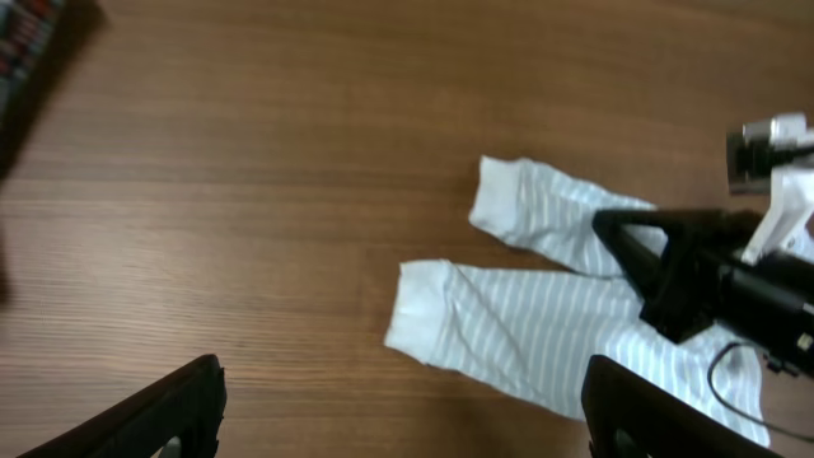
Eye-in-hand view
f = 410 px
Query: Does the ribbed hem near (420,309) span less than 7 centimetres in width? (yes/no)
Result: yes
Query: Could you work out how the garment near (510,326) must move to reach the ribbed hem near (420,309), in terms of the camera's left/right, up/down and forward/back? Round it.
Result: 7 centimetres to the left, 2 centimetres up, 2 centimetres back
